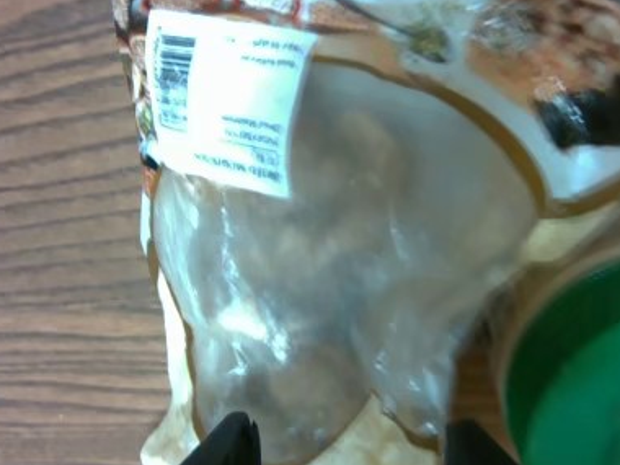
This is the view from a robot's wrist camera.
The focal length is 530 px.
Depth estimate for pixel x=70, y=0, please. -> The distance between the lens and pixel x=70, y=0 is 172mm.
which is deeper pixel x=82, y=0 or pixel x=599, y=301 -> When pixel x=82, y=0 and pixel x=599, y=301 are compared by camera distance, the farther is pixel x=82, y=0.
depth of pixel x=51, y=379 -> Pixel x=51, y=379 is at a depth of 216mm.
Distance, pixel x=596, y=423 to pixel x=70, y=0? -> Pixel x=70, y=0 lies at a distance from pixel x=596, y=423 of about 184mm.
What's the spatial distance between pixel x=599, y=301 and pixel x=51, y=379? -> The distance from pixel x=599, y=301 to pixel x=51, y=379 is 202mm.
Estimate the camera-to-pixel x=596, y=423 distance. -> The distance from the camera to pixel x=596, y=423 is 93mm.
